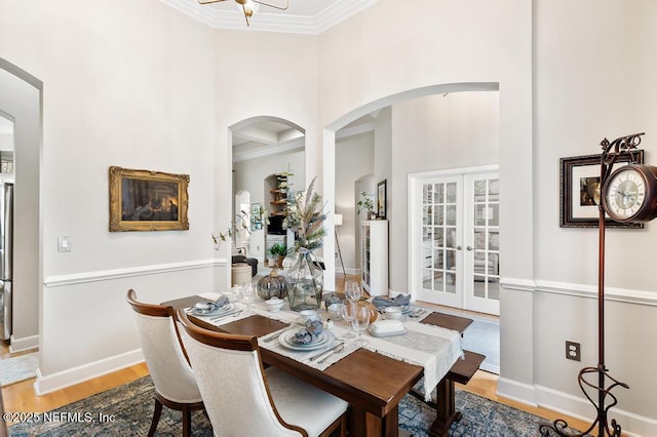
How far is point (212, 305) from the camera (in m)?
2.01
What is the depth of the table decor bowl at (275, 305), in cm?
204.1
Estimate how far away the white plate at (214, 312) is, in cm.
198.0
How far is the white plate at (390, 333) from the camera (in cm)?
160.9
